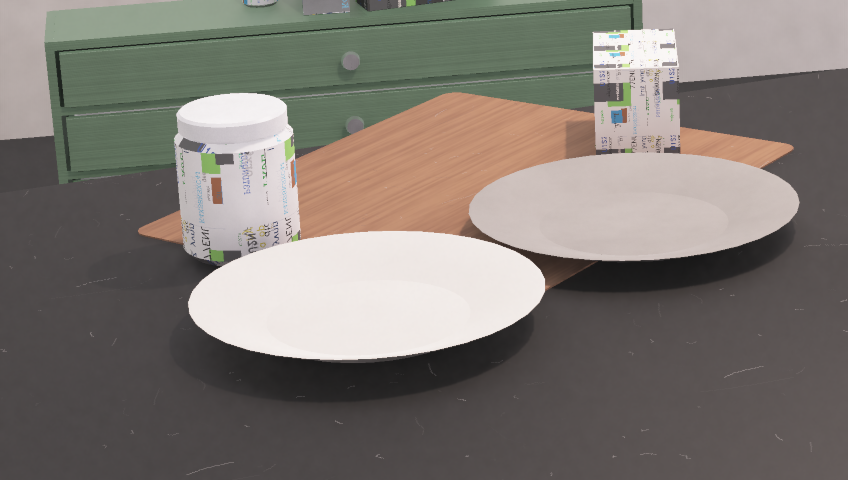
- Find the depth of the plate at (366, 295).
- 173 cm.
- The spot at (208, 323) vs the box at (636, 91): is the first one nearer the camera? Write 1 for yes and 0 for no.
- 1
- Need depth of the spot at (177, 419) from the camera.
- Estimated at 157 cm.
- Tell me how far into the scene the jar at (236, 176) sits, measured from the camera.
- 178 cm from the camera.
- What's the range from the camera to the spot at (804, 185)?
- That's 192 cm.
- Can you measure the spot at (177, 419) to the jar at (236, 176)?
- Looks like 27 cm.
